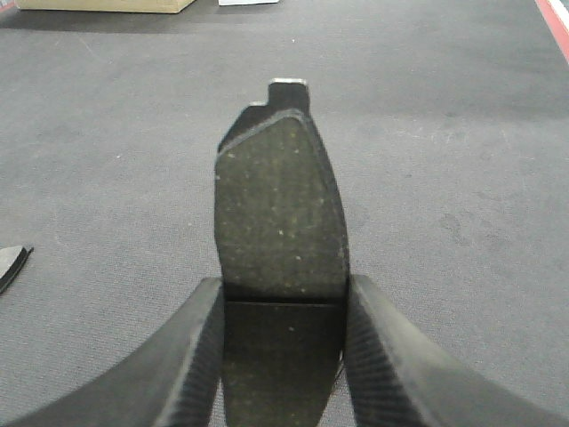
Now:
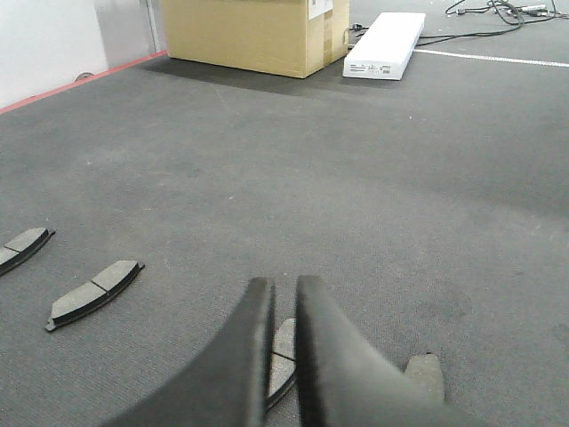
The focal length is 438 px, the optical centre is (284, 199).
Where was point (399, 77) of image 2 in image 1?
[276, 0]
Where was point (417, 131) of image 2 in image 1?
[301, 53]
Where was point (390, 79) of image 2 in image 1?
[268, 3]
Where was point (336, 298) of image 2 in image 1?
hidden
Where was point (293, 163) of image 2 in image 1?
[181, 107]
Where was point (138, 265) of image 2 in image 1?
[25, 249]
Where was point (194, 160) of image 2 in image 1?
[69, 123]
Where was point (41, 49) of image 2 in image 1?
out of view
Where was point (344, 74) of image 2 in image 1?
[220, 3]
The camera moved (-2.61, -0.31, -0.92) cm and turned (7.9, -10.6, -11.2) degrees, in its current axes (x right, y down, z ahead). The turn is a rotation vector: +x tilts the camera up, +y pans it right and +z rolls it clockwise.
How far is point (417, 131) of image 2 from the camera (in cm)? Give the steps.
Match in image 1: (301, 53)
Lens distortion: small
Without the rotation = (301, 53) rotated by (-7.9, 10.6, 11.2) degrees = (404, 128)
Parallax in x = 404 - 417 = -13 px
Pixels from centre = 404 - 284 = 120 px
Depth = (focal length * move right - pixels from centre * move ahead) / parallax = (438 * (-2.61) - 120 * (-0.92)) / (-13) = (-1143.18 - (-110.4)) / (-13) = -1032.78 / (-13) = 79.4 cm
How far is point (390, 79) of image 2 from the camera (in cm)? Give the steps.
Match in image 1: (268, 3)
Lens distortion: small
Without the rotation = (268, 3) rotated by (-7.9, 10.6, 11.2) degrees = (380, 77)
Parallax in x = 380 - 390 = -10 px
Pixels from centre = 380 - 284 = 96 px
Depth = (focal length * move right - pixels from centre * move ahead) / parallax = (438 * (-2.61) - 96 * (-0.92)) / (-10) = (-1143.18 - (-88.32)) / (-10) = -1054.86 / (-10) = 105.5 cm
